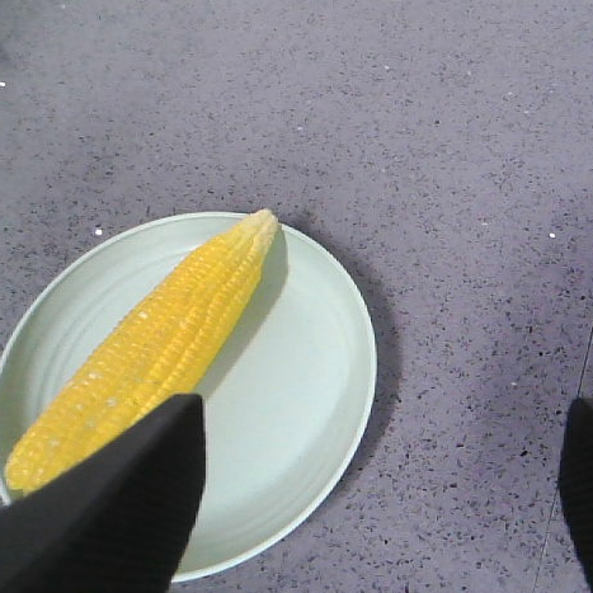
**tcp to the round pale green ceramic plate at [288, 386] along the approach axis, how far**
19.5 cm

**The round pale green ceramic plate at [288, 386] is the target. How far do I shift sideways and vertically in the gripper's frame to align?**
5.1 cm left, then 10.2 cm down

